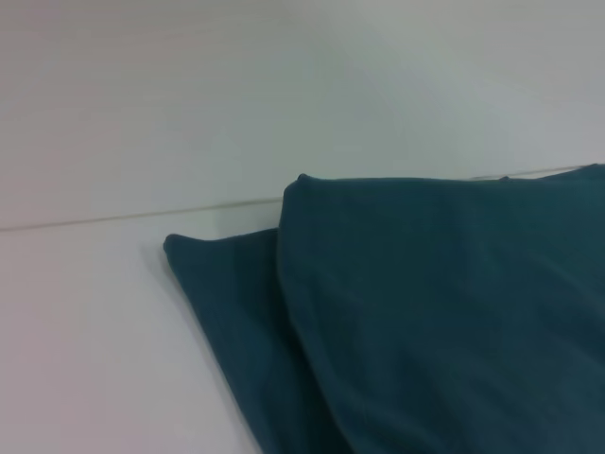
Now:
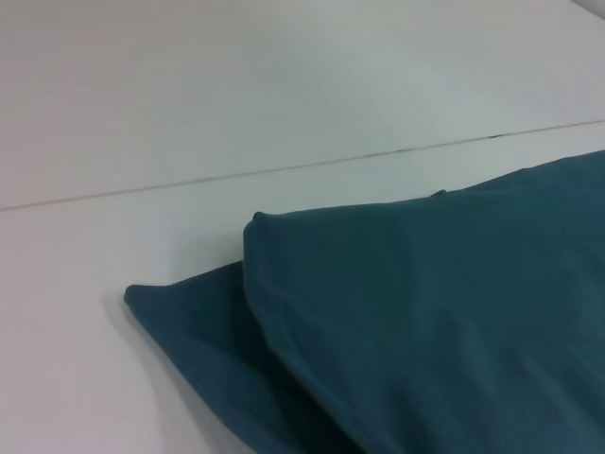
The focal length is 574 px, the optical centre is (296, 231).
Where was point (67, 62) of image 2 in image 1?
[112, 73]
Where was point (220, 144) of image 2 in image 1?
[268, 163]
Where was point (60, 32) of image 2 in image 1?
[109, 42]
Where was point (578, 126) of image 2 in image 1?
out of view
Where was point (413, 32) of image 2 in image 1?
[488, 50]
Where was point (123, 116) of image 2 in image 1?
[164, 131]
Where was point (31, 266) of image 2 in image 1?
[41, 295]
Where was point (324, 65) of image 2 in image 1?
[389, 82]
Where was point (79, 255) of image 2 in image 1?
[97, 285]
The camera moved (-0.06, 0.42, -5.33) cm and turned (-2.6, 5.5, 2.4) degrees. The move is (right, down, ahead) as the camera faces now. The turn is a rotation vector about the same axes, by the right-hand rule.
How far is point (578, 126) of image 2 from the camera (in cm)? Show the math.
Same point in image 1: out of view, so can't triangulate
Estimated depth: about 58.8 cm
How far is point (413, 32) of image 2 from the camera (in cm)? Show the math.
Same point in image 1: (488, 50)
Lens distortion: small
Without the rotation = (488, 50) rotated by (2.6, -5.5, -2.4) degrees = (423, 19)
Parallax in y = 19 - 32 = -13 px
Pixels from centre = 19 - 231 = -212 px
Depth = (focal length * move down - pixels from centre * move ahead) / parallax = (574 * 0.42 - (-212) * (-5.33)) / (-13) = (241.08 - 1129.96) / (-13) = -888.88 / (-13) = 68.4 cm
